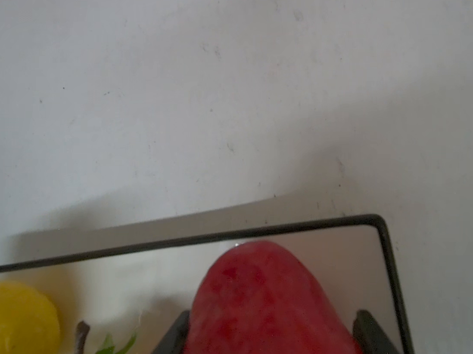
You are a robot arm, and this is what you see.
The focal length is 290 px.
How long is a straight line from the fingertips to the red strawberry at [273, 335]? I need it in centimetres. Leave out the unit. 3
